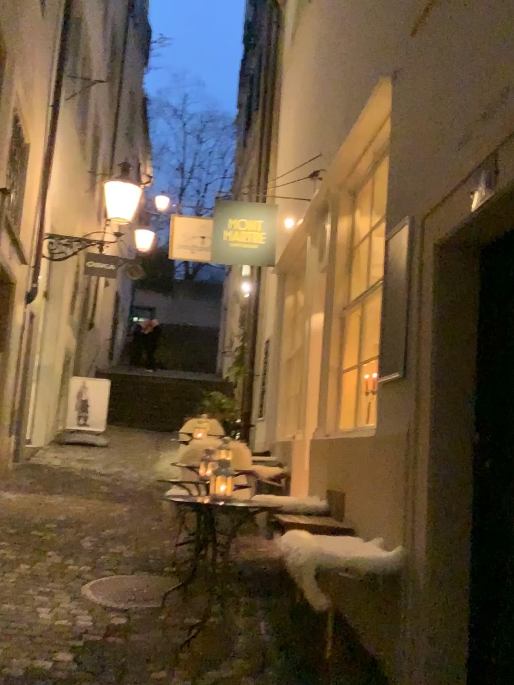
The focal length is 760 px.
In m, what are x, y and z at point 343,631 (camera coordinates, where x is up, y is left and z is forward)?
(-1.40, -0.42, 3.66)

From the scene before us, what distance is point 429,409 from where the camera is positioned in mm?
3216

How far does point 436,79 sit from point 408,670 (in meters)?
2.54

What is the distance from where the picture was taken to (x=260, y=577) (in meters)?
4.70

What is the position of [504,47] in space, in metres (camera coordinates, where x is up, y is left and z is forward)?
(1.01, -0.85, 2.61)

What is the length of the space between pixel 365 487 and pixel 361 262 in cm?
127

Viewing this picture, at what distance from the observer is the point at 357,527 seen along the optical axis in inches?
152

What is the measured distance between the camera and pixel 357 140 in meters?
4.57

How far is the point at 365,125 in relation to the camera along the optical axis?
4.46 metres

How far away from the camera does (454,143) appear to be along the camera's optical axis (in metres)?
3.04

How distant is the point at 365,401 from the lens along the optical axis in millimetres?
3984

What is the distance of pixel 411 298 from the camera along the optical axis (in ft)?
11.1

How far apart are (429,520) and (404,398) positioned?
0.56 metres

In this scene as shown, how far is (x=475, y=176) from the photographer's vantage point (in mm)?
2756

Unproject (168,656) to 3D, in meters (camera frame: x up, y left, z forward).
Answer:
(-1.50, 0.43, 3.62)
